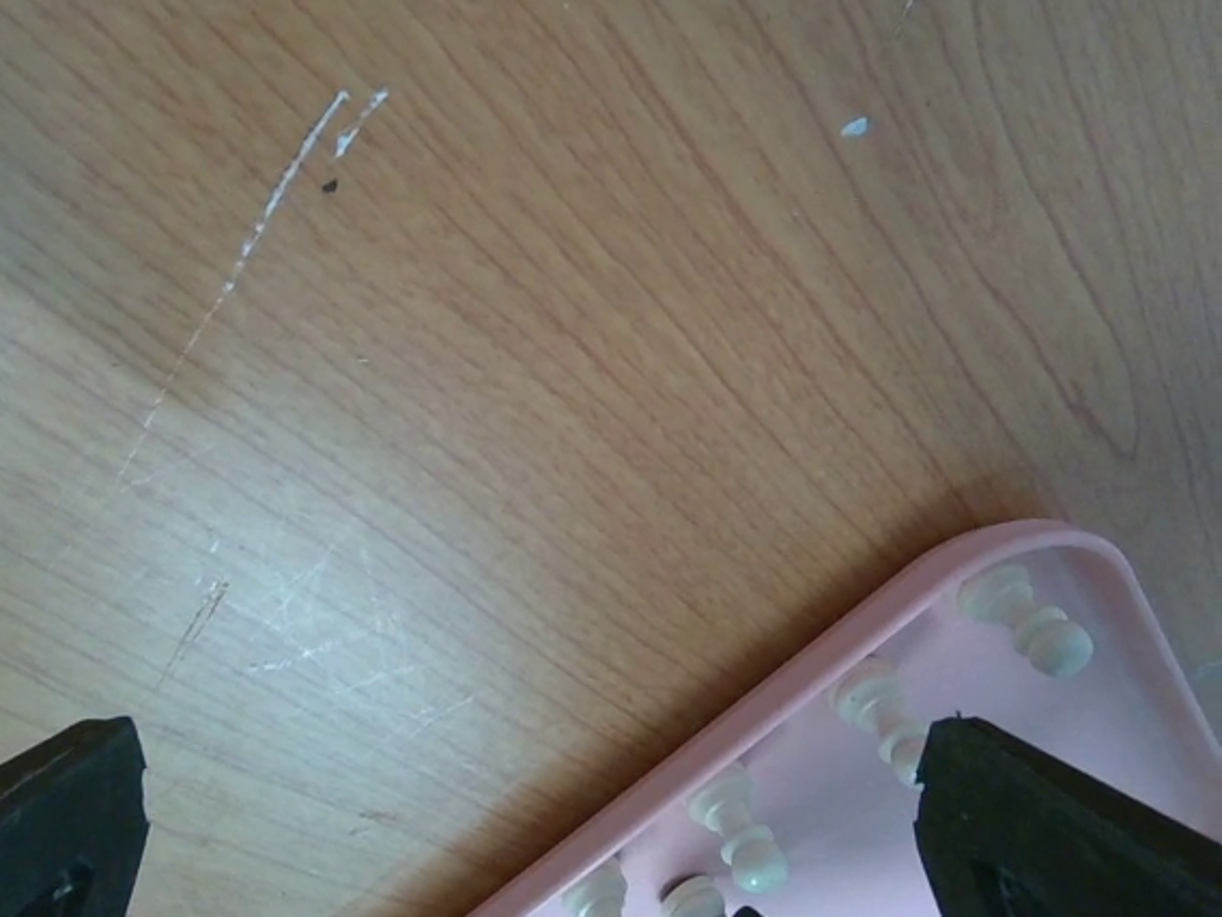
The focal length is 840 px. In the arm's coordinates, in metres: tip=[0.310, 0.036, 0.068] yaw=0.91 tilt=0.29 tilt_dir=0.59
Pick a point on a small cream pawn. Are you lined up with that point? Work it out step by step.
Small cream pawn: pixel (599, 898)
Where the gripper would land: (441, 512)
Gap right in the image ≈ 0.029 m
Gap up in the image ≈ -0.102 m
Image right, in the arm's axes = (cos(yaw), sin(yaw)) = (cos(0.91), sin(0.91)) = (0.614, 0.790)
Image up, in the arm's axes = (-sin(yaw), cos(yaw)) = (-0.790, 0.614)
Move = gap right · image right + gap up · image up = 0.029 · (0.614, 0.790) + (-0.102) · (-0.790, 0.614) = (0.098, -0.040) m
Goal = tip + move = (0.310, 0.036) + (0.098, -0.040) = (0.408, -0.004) m
Distance to move = √(0.098² + (-0.040)²) = 0.106 m
Lined up (within 0.02 m)? 0.106 ≥ 0.02, so no
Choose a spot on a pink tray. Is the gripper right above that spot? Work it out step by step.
Pink tray: pixel (1124, 720)
Where the gripper would land: (441, 512)
Gap right in the image ≈ 0.183 m
Gap up in the image ≈ -0.097 m
Image right, in the arm's axes = (cos(yaw), sin(yaw)) = (cos(0.91), sin(0.91)) = (0.614, 0.790)
Image up, in the arm's axes = (-sin(yaw), cos(yaw)) = (-0.790, 0.614)
Move = gap right · image right + gap up · image up = 0.183 · (0.614, 0.790) + (-0.097) · (-0.790, 0.614) = (0.189, 0.085) m
Goal = tip + move = (0.310, 0.036) + (0.189, 0.085) = (0.499, 0.121) m
Distance to move = √(0.189² + 0.085²) = 0.207 m
Lined up (within 0.02 m)? 0.207 ≥ 0.02, so no
